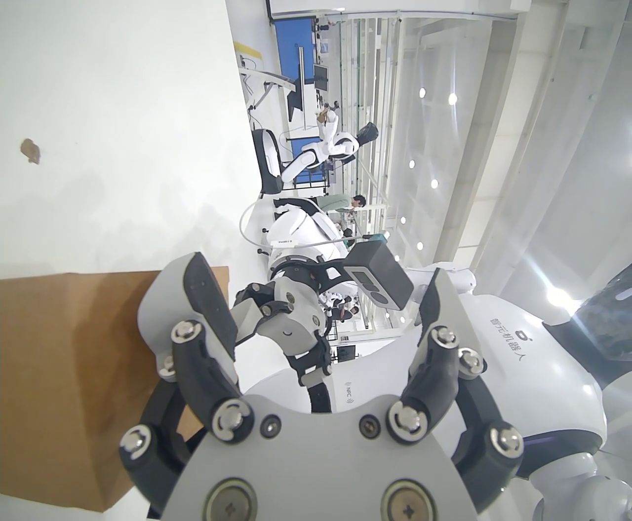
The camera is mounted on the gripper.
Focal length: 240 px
Prompt: From the camera, how far is the spot at pixel <534, 173>?
a) 394.0 centimetres b) 190.9 centimetres
Response: a) 394.0 centimetres

Prompt: In the actual world, the spot at pixel <534, 173> is how far from the spot at pixel <416, 182>?
a) 161.7 centimetres b) 95.2 centimetres c) 274.8 centimetres d) 56.0 centimetres
Response: c) 274.8 centimetres

Prompt: Is the spot at pixel <132, 132> more in the foreground than the spot at pixel <416, 182>?
a) No b) Yes
Response: b) Yes

